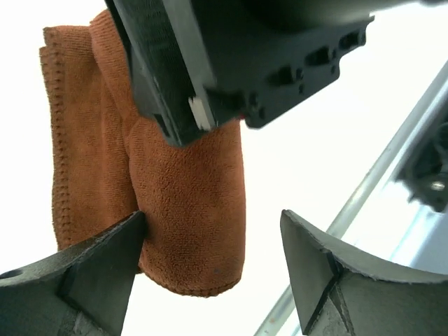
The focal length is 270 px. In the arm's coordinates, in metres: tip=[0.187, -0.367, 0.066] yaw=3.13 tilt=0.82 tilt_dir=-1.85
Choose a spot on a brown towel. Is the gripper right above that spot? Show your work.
Brown towel: pixel (117, 168)
Spot straight below the gripper: (213, 215)
Offset right in the picture ≈ -0.050 m
Offset up in the picture ≈ 0.024 m
Picture right, in the arm's axes = (cos(yaw), sin(yaw)) = (cos(3.13), sin(3.13)) = (-1.000, 0.012)
Picture up, in the arm's axes = (-sin(yaw), cos(yaw)) = (-0.012, -1.000)
Move = offset right * picture right + offset up * picture up = -0.050 * (-1.000, 0.012) + 0.024 * (-0.012, -1.000) = (0.050, -0.025) m
Goal = tip + move = (0.187, -0.367) + (0.050, -0.025) = (0.237, -0.392) m
Length of the move = sqrt(0.050^2 + (-0.025)^2) = 0.056 m
Lined up (within 0.02 m)? 0.056 >= 0.02, so no
